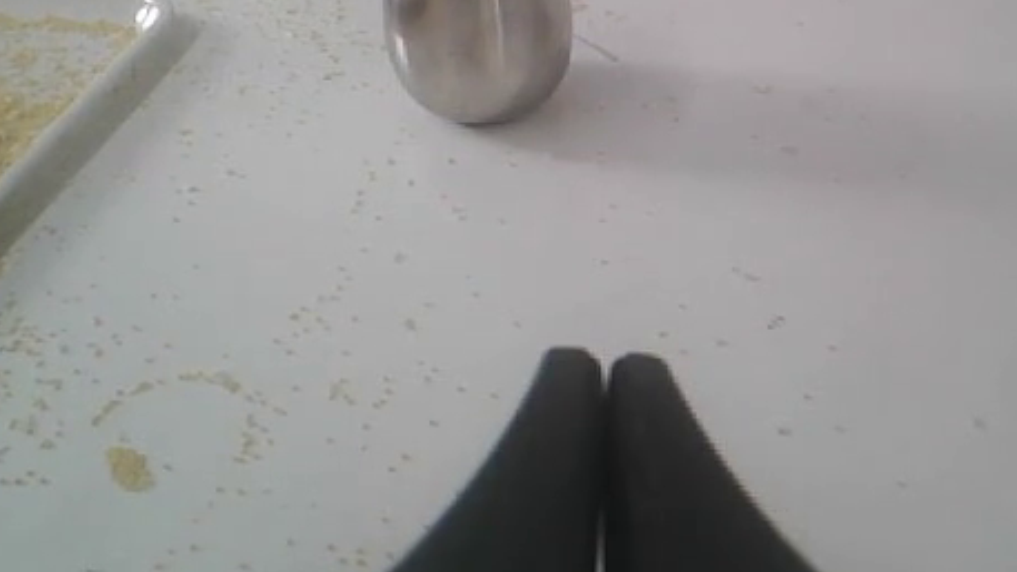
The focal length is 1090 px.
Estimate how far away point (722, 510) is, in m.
0.082
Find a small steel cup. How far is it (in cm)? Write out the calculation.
Location: (477, 7)
Endpoints: (383, 12), (569, 4)
Size in the image = √((569 - 383)² + (12 - 4)²) = 186 px
True size ≈ 7.6 cm
Depth = focal length × true size / size in the image = 1090 × 7.6 / 186 = 44.5 cm
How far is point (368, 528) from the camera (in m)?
0.302
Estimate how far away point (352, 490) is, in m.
0.313
